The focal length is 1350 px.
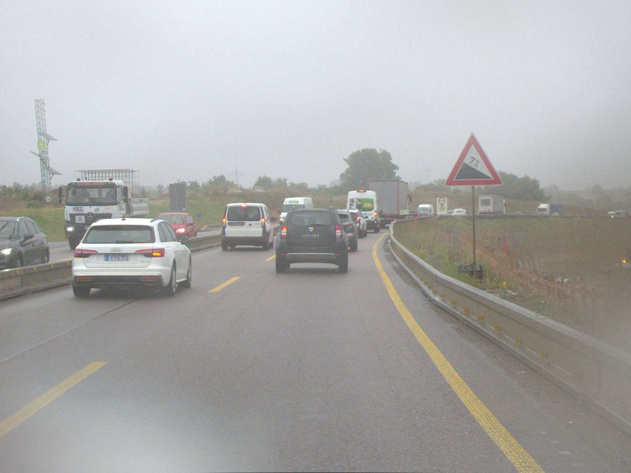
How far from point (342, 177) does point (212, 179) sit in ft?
15.7

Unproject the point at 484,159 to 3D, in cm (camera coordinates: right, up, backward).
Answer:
(335, 153, -2689)

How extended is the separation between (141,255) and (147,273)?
320mm

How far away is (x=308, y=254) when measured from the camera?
3264 cm

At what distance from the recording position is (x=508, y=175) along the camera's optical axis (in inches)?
1060

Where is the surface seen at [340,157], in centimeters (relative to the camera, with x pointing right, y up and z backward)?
(49, 157, -2703)

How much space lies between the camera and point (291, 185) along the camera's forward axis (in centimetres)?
3269

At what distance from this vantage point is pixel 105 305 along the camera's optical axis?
22.2 meters

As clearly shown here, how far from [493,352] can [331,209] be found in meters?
12.9

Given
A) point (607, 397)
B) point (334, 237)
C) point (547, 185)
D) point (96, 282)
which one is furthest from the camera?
point (334, 237)

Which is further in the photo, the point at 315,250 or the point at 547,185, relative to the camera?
the point at 315,250

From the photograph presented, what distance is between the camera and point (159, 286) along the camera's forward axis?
22756 millimetres

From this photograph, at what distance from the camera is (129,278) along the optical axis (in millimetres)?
22699

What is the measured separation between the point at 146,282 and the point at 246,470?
48.9 ft

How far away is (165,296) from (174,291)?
0.17m

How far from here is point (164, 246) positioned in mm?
22825

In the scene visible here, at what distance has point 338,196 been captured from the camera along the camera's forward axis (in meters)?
27.1

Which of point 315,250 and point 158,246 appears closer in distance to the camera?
point 158,246

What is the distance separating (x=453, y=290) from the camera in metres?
22.2

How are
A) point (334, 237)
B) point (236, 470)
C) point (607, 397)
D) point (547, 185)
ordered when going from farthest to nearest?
point (334, 237), point (547, 185), point (607, 397), point (236, 470)

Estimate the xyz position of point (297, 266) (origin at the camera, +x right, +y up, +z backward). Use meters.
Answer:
(-0.44, -0.73, -33.24)

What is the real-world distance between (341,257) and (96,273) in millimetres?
10920

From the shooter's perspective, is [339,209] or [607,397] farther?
[339,209]
